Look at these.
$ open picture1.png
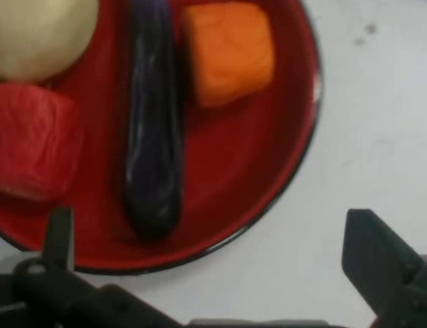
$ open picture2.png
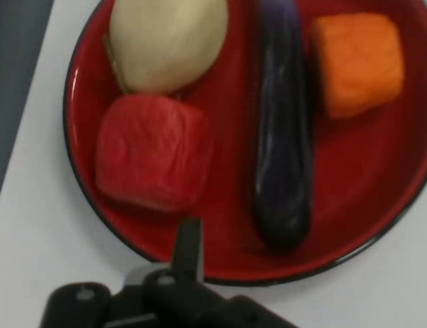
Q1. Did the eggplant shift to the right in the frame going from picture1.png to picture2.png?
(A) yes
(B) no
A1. (A)

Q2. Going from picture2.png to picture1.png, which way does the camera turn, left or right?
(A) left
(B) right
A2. (B)

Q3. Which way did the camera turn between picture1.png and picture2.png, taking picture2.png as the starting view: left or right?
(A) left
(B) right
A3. (B)

